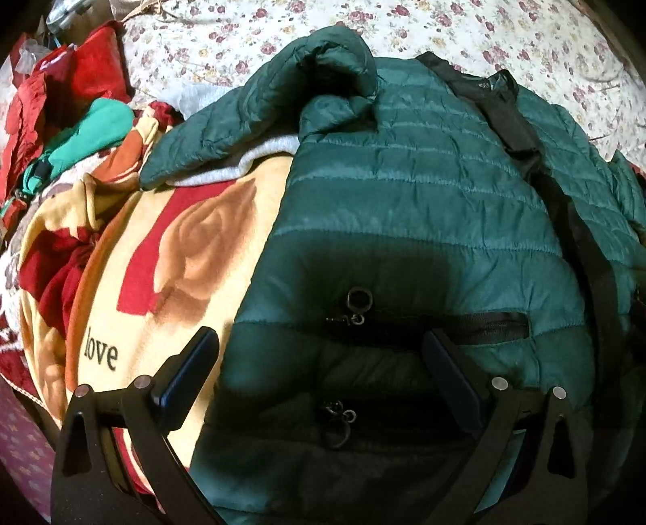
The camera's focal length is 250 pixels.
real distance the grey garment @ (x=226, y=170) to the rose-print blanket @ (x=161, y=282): 0.129 m
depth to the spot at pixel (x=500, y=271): 0.106 m
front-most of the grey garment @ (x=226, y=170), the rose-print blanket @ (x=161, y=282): The rose-print blanket
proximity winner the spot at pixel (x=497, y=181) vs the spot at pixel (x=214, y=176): The spot at pixel (x=497, y=181)
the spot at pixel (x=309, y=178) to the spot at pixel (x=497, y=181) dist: 0.145 m
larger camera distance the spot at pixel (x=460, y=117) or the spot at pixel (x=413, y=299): The spot at pixel (x=460, y=117)
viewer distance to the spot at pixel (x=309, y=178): 0.160 m
